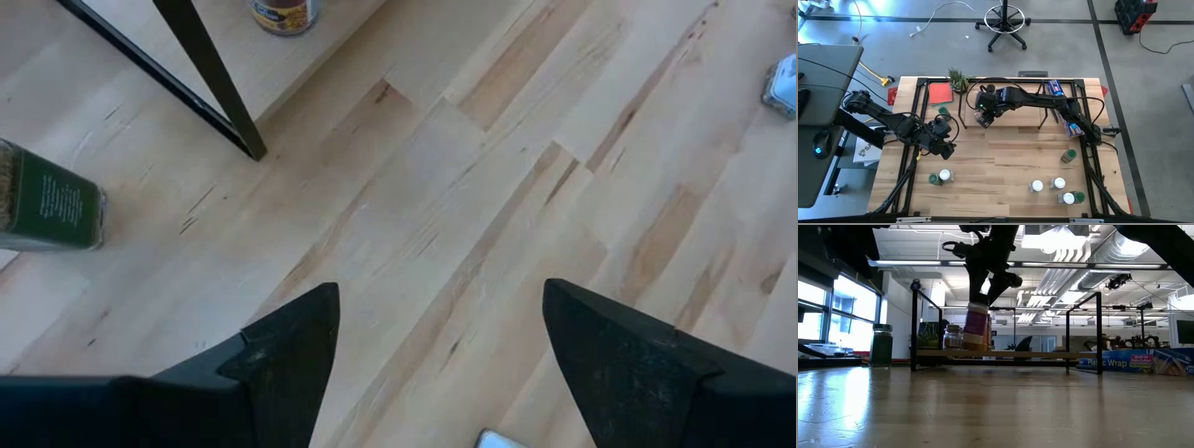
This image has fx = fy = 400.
Question: From the jaws, how far left or right is the green jar at (51,198) in inches? Just the number. Use signs: + is left.
Answer: 7.5

Question: How far forward until the jaws are level with the green jar at (51,198) in inches? Just the number.
Answer: 4.0

